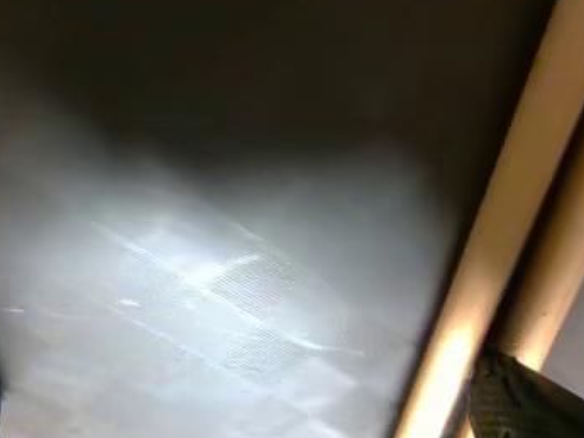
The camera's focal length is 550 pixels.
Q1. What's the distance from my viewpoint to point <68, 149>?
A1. Approx. 7.3 cm.

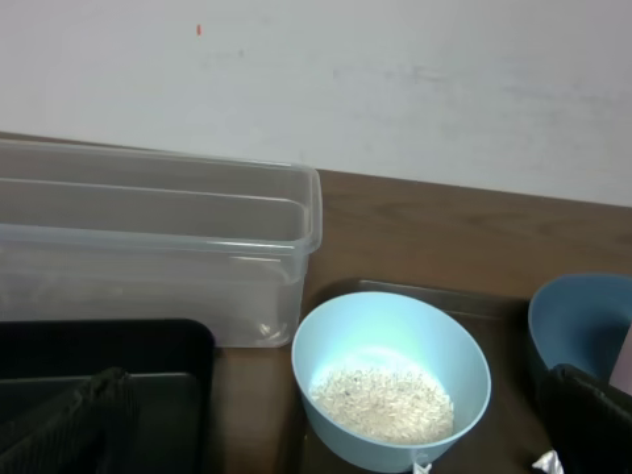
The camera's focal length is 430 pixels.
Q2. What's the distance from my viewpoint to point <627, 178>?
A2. Approx. 57.8 cm.

